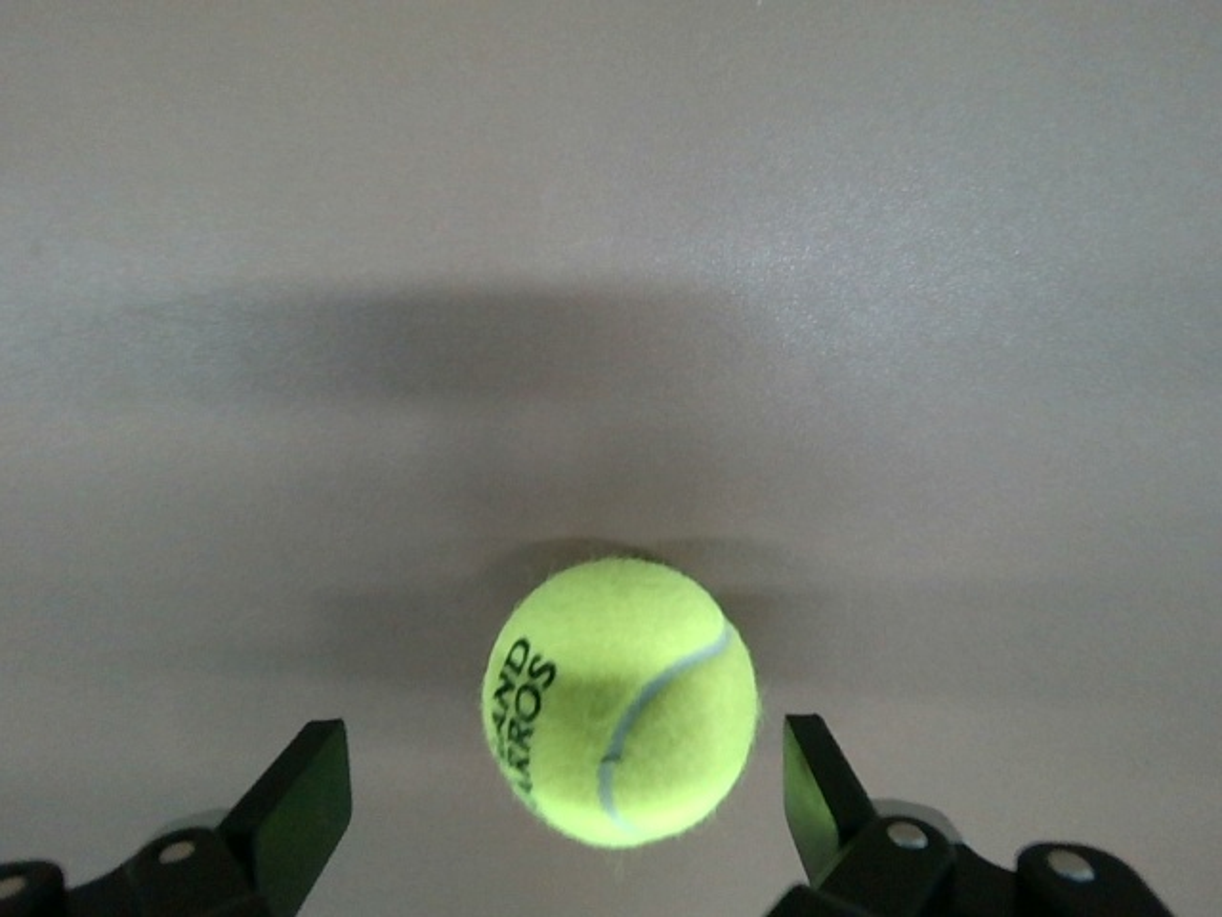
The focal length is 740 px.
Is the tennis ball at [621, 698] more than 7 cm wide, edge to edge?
No
